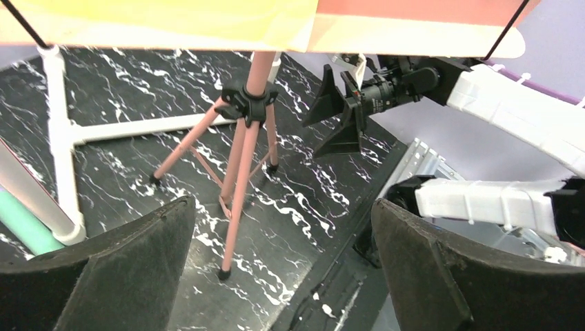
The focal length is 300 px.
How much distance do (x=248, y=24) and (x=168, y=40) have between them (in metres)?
0.04

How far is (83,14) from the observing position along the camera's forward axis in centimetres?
15.2

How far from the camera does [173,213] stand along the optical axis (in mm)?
123

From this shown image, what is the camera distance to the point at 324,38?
0.19m

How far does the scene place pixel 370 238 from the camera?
0.61 metres

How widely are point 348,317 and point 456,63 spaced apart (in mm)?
446

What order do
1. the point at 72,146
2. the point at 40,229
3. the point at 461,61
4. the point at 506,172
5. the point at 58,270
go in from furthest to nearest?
the point at 506,172 → the point at 72,146 → the point at 40,229 → the point at 461,61 → the point at 58,270

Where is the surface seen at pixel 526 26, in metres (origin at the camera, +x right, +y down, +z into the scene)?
(0.432, -0.256, 0.531)

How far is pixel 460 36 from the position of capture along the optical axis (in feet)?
0.75

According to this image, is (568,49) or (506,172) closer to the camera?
(568,49)

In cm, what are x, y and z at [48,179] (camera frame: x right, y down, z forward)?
(-40.4, 1.9, 49.9)

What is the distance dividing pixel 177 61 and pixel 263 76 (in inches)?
20.18

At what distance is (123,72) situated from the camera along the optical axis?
649 mm

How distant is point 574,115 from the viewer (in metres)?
0.32

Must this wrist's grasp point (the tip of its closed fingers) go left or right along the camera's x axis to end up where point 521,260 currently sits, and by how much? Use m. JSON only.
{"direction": "right", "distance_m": 0.062}

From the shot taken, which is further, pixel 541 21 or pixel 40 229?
pixel 541 21

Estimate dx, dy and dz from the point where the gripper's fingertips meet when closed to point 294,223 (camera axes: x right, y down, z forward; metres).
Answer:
(0.018, 0.091, 0.444)

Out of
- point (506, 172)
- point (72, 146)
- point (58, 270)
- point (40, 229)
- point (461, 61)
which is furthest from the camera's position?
point (506, 172)

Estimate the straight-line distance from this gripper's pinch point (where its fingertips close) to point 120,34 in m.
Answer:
0.12

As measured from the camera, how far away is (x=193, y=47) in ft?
0.54

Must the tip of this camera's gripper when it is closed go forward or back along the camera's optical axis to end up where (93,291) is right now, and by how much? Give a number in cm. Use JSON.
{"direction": "back", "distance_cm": 7.7}

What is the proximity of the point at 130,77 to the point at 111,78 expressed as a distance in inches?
1.48

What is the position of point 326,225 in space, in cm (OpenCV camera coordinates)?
(8.1, 11.6, 61.1)

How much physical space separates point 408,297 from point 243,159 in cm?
26.6

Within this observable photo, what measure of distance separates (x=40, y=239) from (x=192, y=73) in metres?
0.45

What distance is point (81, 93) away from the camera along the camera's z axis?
0.59 metres

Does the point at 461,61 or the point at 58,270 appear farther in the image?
the point at 461,61
